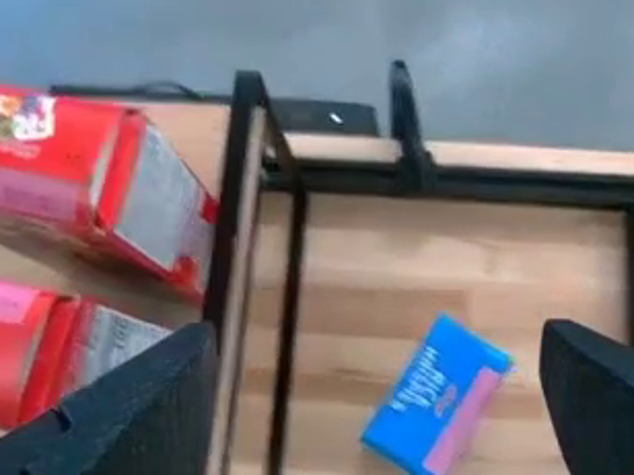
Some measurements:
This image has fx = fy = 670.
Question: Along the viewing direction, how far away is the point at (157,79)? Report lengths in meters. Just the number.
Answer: 1.48

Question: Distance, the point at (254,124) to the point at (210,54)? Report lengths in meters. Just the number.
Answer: 1.25

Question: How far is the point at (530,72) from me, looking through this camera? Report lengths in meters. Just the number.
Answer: 1.38

